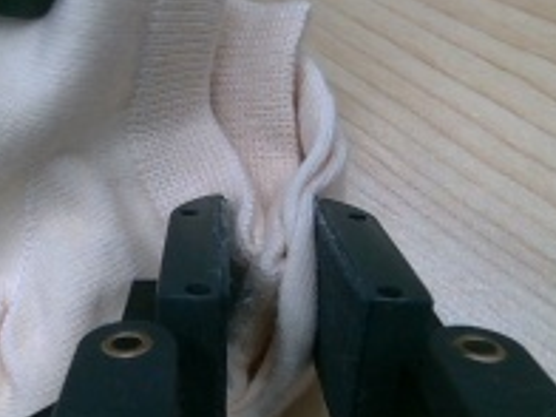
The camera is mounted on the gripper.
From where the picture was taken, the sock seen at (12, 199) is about 0.090 m away.
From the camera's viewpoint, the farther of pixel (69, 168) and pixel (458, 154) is pixel (458, 154).
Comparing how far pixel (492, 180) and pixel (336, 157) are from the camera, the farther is pixel (492, 180).
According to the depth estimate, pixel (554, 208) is 0.127 m from the camera.
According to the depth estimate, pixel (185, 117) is 0.100 m from the camera.
